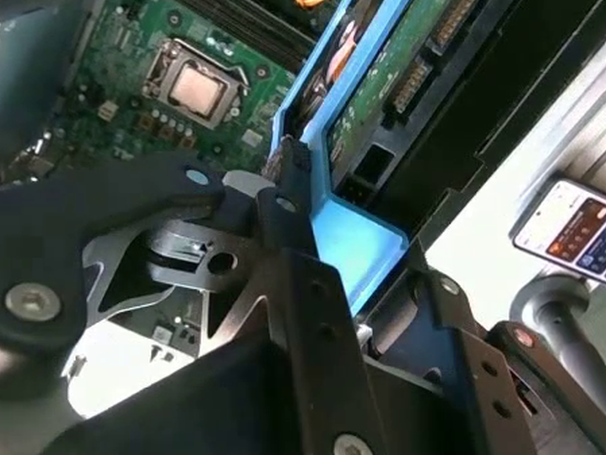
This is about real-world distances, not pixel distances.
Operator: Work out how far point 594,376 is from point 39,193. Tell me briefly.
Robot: Looks like 51.8 centimetres.
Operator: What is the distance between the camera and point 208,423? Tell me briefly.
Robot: About 6.6 centimetres from the camera.
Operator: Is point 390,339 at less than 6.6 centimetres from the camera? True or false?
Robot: false
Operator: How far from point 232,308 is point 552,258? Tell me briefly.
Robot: About 47.2 centimetres.
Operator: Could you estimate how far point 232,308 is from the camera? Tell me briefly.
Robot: Roughly 10.4 centimetres.
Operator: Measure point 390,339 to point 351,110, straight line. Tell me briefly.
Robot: Around 6.5 centimetres, point to point.
